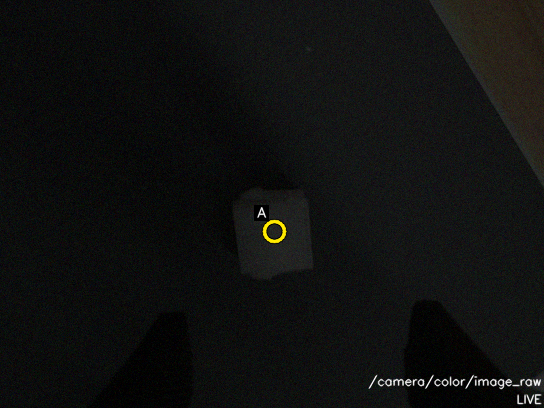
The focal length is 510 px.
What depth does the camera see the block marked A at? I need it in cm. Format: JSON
{"answer_cm": 16}

